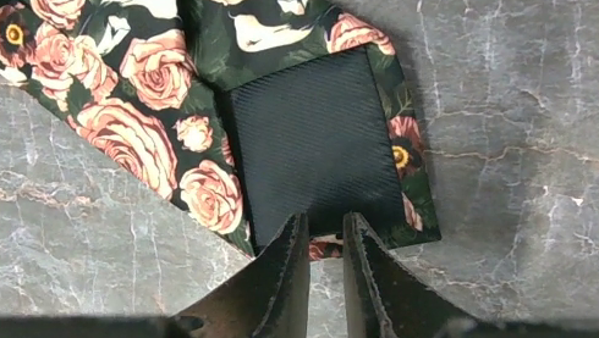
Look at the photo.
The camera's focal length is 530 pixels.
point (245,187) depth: 6 inches.
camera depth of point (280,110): 6 inches.
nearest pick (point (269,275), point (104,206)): Point (269,275).
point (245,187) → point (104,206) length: 2 inches.
